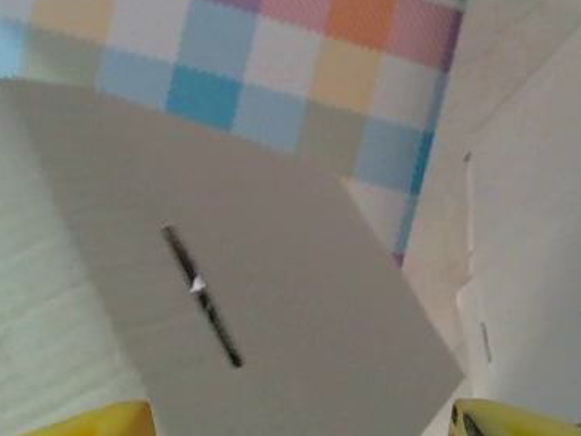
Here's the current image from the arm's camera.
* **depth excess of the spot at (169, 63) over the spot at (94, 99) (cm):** 60.1
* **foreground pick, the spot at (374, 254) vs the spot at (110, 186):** spot at (110, 186)
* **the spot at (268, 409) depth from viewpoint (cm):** 15.0
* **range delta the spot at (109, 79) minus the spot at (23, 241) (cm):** 62.8
